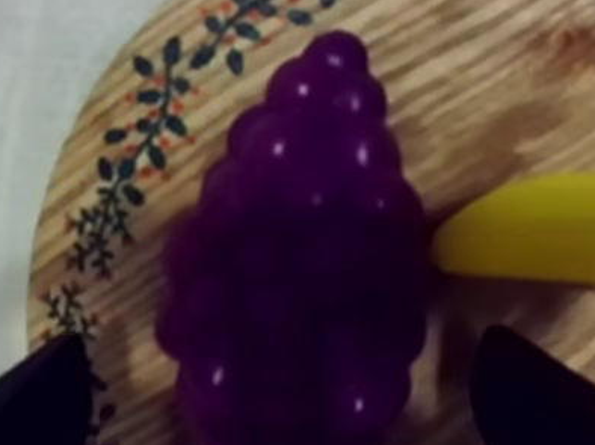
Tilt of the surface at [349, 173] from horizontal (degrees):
27
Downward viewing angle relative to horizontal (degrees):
81
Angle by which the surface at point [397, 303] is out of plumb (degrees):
48
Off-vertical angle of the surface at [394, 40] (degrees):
82
